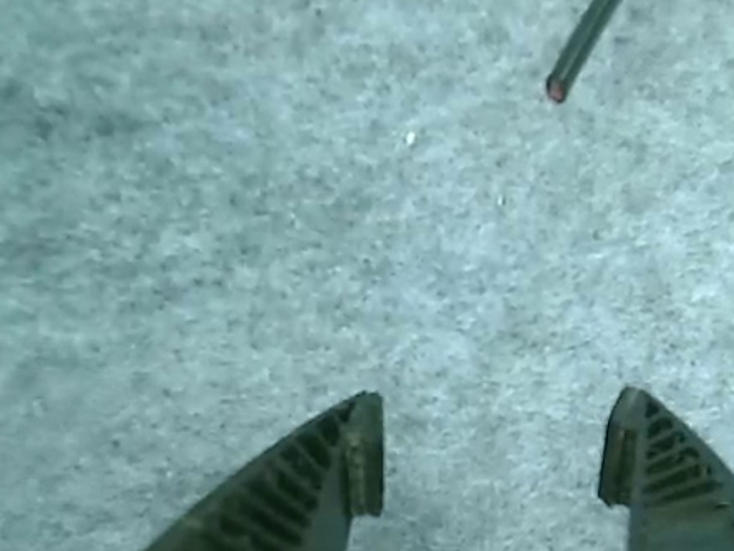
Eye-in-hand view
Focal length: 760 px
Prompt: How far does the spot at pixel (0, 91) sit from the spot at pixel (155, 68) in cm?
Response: About 2.3 centimeters

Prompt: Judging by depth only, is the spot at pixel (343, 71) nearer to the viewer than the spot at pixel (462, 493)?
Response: Yes

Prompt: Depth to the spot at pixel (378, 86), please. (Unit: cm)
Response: About 12.6 centimeters

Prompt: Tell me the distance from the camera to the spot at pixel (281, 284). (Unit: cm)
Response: About 13.4 centimeters

